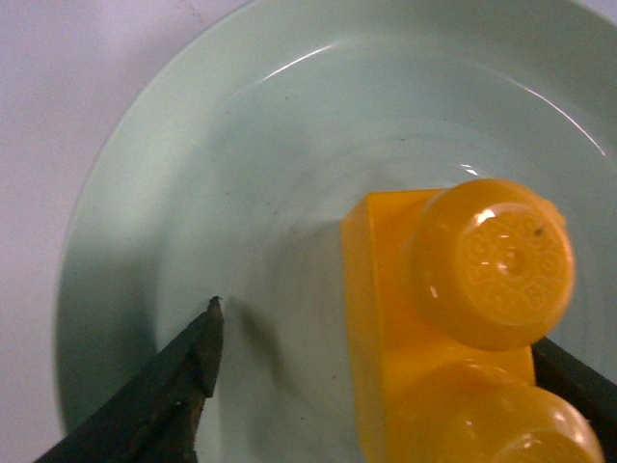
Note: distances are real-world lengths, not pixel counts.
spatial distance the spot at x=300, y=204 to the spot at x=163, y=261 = 3.9cm
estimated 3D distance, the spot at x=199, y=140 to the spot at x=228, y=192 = 1.5cm
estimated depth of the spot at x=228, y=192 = 10.5cm
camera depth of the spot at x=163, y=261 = 9.9cm
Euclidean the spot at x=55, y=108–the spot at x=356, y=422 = 11.8cm
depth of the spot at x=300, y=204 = 10.8cm
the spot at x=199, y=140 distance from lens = 10.1cm
